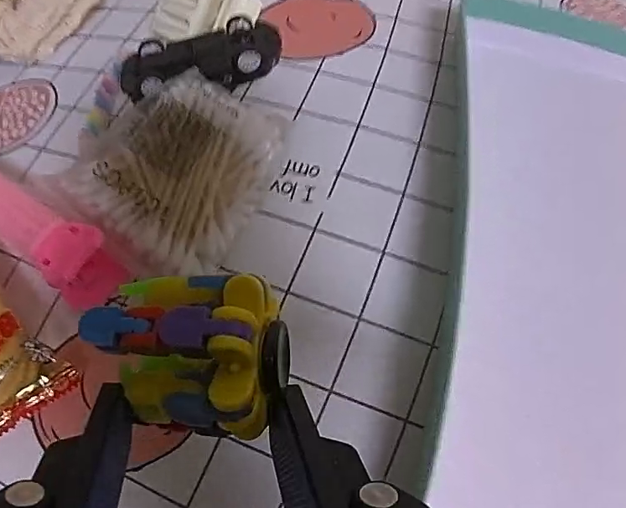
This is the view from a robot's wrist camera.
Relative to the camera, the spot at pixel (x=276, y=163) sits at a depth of 20.5 cm.
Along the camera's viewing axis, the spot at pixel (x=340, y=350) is 18.6 cm out.
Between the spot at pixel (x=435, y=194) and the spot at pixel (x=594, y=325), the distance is 8.7 cm.
